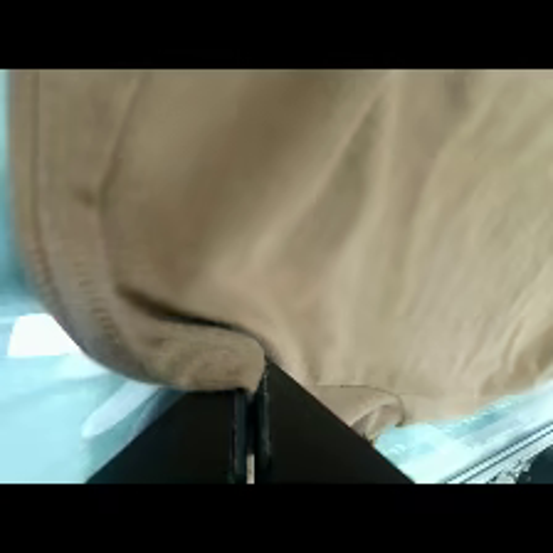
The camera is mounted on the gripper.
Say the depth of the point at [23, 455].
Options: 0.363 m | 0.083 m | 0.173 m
0.173 m
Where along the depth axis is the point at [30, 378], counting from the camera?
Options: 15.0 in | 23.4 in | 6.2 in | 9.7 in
6.2 in
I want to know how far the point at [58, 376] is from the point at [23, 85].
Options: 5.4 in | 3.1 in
3.1 in
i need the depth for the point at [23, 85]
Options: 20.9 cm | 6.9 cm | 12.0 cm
12.0 cm
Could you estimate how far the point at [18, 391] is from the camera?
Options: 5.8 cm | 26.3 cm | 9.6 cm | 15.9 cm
15.9 cm
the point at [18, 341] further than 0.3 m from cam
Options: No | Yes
No
